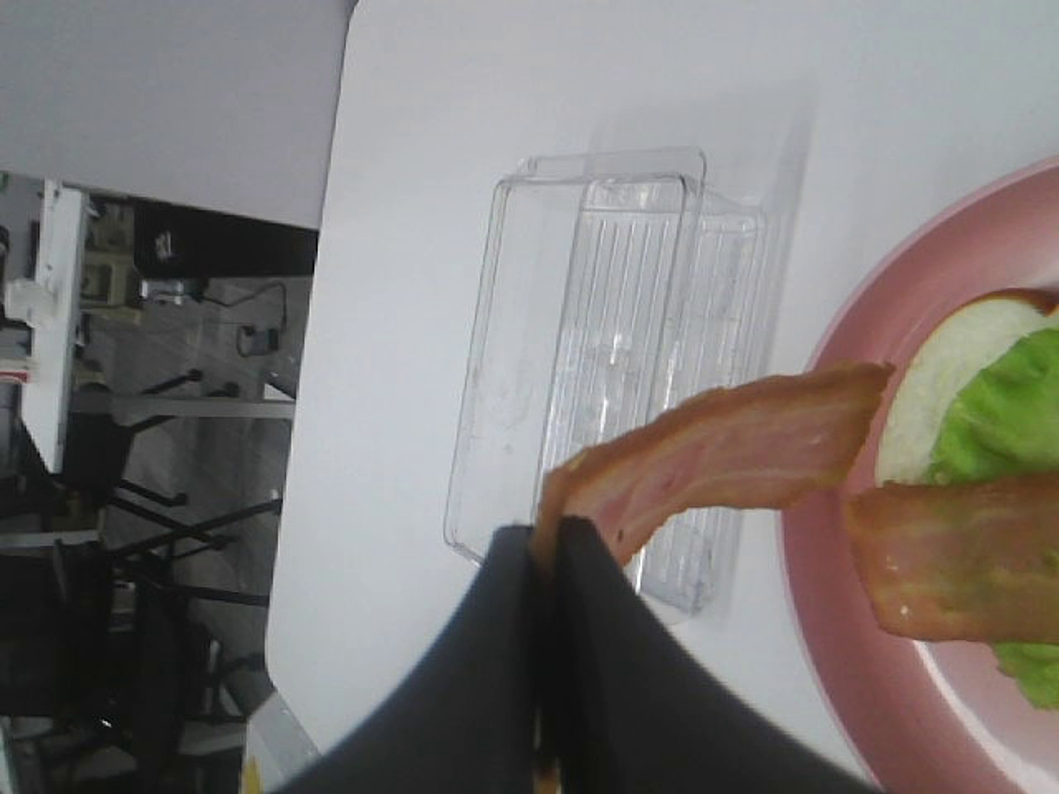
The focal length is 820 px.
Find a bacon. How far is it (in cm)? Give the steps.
Pixel: (957, 561)
Endpoints: (952, 485), (952, 639)
Span in pixels = 639 - 485 = 154 px
Real span ~ 4.3 cm
Distance = focal length * real span / span in pixels = 820 * 4.3 / 154 = 22.9 cm
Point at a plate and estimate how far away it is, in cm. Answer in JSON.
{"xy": [929, 712], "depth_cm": 25.9}
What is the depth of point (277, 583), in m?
0.731
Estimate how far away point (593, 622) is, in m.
0.088
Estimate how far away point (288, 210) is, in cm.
70.3
